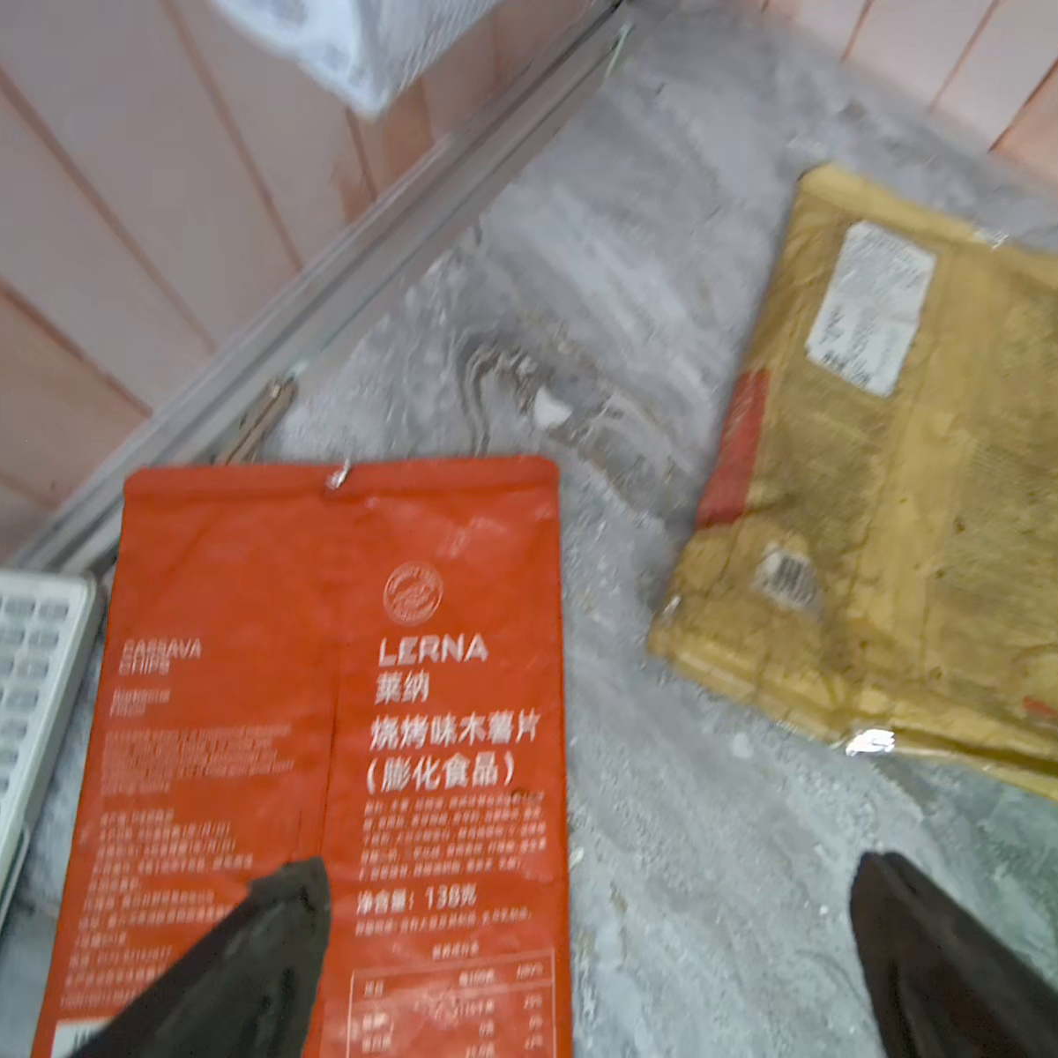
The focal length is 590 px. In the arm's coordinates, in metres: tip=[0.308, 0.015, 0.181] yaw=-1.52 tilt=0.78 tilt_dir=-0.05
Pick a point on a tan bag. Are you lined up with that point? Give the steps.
Tan bag: at (897, 582)
Where the gripper would land if lowered straight down: (558, 794)
Gap right in the image ≈ 0.154 m
Gap up in the image ≈ 0.083 m
Image right, in the arm's axes = (cos(yaw), sin(yaw)) = (cos(-1.52), sin(-1.52)) = (0.051, -0.999)
Image up, in the arm's axes = (-sin(yaw), cos(yaw)) = (0.999, 0.051)
Move = gap right · image right + gap up · image up = 0.154 · (0.051, -0.999) + 0.083 · (0.999, 0.051) = (0.091, -0.150) m
Goal = tip + move = (0.308, 0.015) + (0.091, -0.150) = (0.399, -0.135) m
Distance to move = √(0.091² + (-0.150)²) = 0.175 m
Lined up (within 0.02 m)? 0.175 ≥ 0.02, so no
